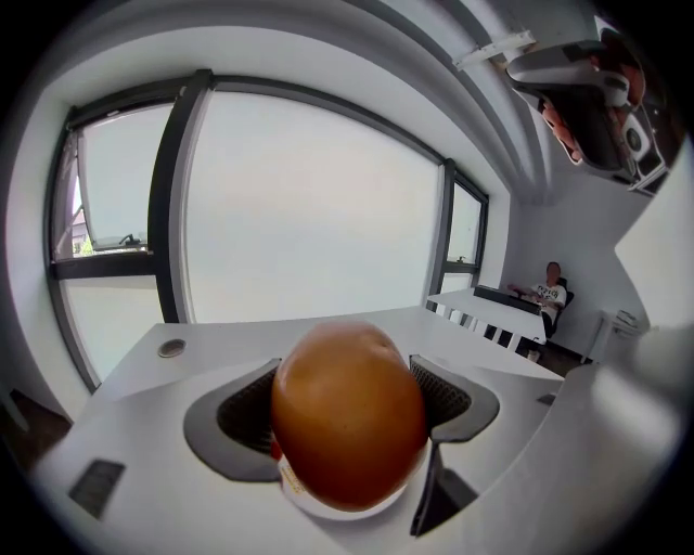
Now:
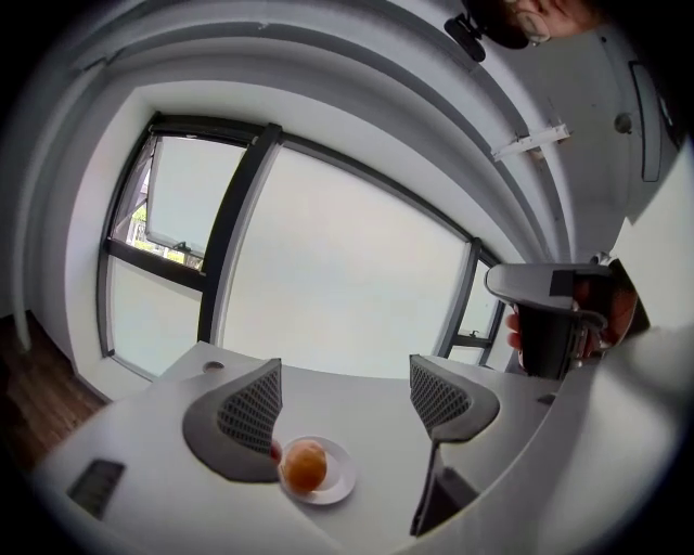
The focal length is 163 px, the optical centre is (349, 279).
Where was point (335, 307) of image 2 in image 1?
[314, 254]
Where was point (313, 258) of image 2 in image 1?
[275, 202]
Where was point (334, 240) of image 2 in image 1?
[294, 177]
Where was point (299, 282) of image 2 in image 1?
[265, 234]
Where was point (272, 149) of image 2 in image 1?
[203, 95]
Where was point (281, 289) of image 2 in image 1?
[246, 249]
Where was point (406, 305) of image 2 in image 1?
[390, 239]
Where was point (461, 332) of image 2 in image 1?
[449, 258]
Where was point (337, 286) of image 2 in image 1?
[310, 230]
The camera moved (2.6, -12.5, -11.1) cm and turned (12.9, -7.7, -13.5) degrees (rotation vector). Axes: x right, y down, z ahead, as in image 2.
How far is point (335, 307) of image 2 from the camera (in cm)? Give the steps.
Match in image 1: (314, 254)
Lens distortion: small
Corrected for the turn = (314, 254) rotated by (-12.9, 7.7, 13.5) degrees = (339, 286)
Shift in y = 286 - 307 = -21 px
Pixels from centre = 286 - 279 = 7 px
Depth = (focal length × move down - pixels from centre × move ahead) / shift = (163 × (-12.5) - 7 × (-11.1)) / (-21) = (-2037.5 - (-77.7)) / (-21) = -1959.8 / (-21) = 93.3 cm
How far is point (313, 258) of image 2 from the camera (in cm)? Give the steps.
Match in image 1: (275, 202)
Lens distortion: too large to triangulate
Depth by eye ≈ 85.4 cm
